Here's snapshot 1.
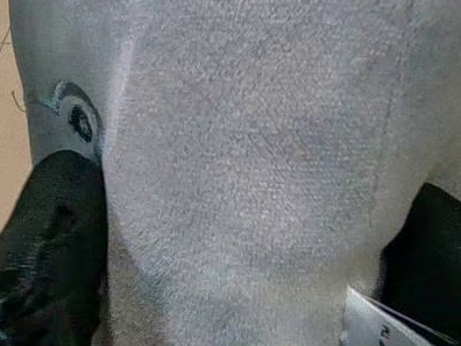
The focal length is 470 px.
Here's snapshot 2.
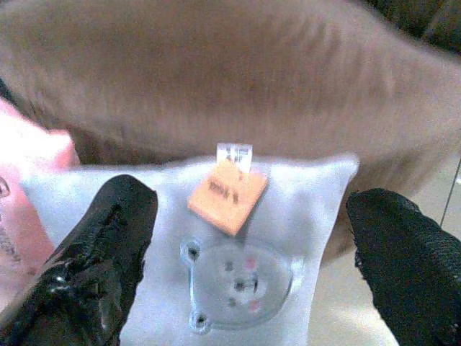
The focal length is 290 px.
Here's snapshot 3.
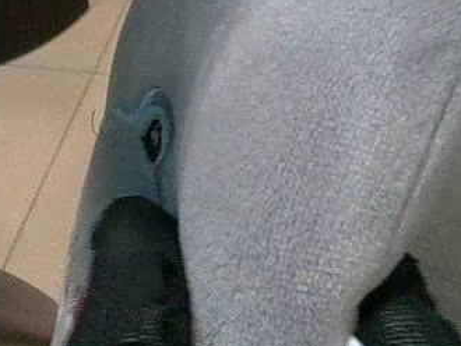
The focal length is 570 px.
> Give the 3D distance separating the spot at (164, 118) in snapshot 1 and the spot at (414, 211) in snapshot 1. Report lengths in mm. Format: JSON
{"value_mm": 44}
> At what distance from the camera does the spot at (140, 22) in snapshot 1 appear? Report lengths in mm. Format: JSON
{"value_mm": 66}
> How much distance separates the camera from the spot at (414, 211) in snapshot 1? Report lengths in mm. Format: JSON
{"value_mm": 80}
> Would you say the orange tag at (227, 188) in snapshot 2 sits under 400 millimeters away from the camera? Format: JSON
{"value": true}
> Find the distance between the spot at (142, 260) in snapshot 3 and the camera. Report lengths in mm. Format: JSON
{"value_mm": 65}
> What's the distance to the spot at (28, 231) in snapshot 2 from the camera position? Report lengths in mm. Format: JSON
{"value_mm": 304}
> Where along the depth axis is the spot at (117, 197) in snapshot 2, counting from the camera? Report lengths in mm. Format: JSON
{"value_mm": 81}
